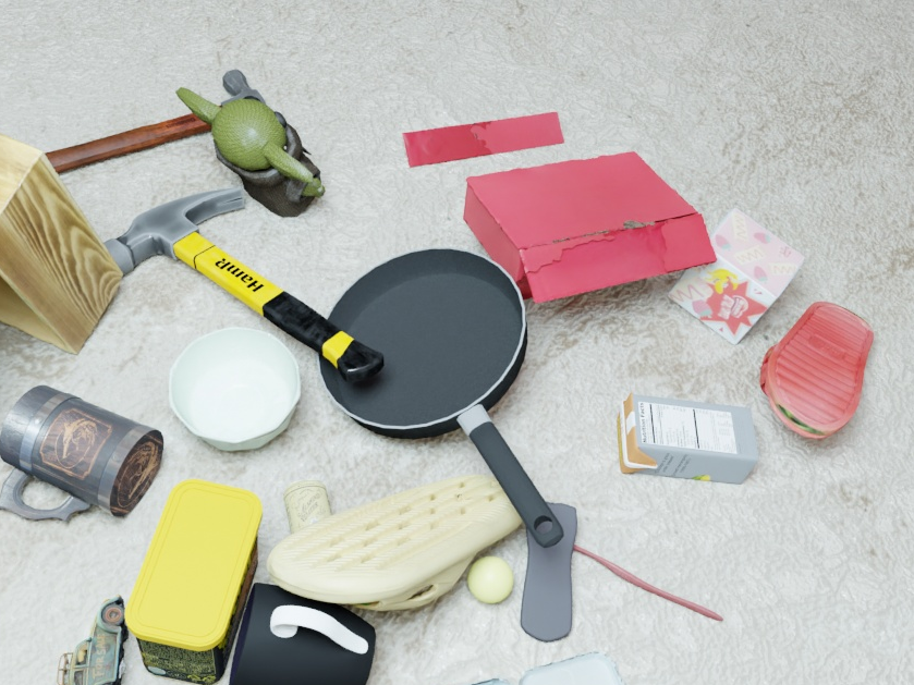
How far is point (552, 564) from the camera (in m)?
0.875
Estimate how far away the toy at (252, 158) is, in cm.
104.5
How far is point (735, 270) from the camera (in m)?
1.034
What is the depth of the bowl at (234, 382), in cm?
90.8
